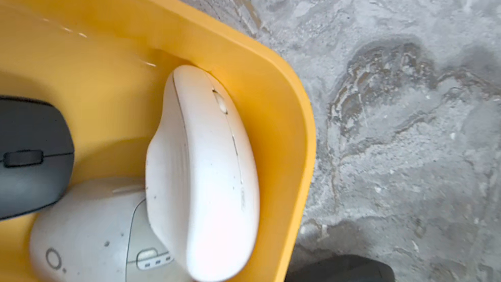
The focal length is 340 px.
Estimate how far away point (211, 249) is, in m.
0.163
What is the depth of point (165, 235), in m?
0.164
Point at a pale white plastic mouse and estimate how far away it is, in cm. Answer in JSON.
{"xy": [203, 186], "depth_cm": 16.2}
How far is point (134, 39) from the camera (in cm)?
19.4
